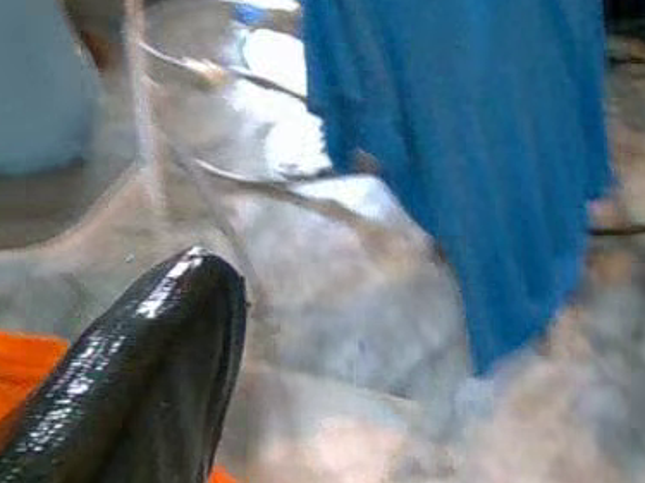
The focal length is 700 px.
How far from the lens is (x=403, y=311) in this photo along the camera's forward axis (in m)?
1.24

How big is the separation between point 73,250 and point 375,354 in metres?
0.51

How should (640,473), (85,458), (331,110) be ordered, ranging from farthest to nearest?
(640,473)
(331,110)
(85,458)

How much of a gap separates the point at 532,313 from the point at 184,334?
2.754ft

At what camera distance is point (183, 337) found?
8.0 cm

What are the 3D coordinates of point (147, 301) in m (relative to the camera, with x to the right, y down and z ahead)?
(-0.020, 0.007, 0.083)

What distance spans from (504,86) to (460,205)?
130 millimetres

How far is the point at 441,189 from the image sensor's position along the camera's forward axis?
0.71 m

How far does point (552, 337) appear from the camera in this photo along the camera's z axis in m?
1.10

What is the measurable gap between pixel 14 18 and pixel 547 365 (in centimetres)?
89.7

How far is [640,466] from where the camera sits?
0.88 metres

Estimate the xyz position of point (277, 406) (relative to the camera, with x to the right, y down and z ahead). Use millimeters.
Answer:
(-71, 266, 1130)

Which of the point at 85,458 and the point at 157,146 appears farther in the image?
the point at 157,146

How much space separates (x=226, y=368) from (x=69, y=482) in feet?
0.12

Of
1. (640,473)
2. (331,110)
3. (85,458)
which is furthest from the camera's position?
(640,473)

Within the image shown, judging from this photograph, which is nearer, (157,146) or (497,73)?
(497,73)

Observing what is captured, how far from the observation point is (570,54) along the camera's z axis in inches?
29.86

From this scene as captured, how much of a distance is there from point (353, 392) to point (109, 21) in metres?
0.65

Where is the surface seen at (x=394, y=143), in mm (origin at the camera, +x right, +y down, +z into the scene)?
(69, -93, 665)

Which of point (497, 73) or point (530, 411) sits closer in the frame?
point (497, 73)

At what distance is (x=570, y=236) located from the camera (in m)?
0.86

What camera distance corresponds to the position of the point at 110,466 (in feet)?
0.21

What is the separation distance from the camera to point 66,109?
40.24 inches
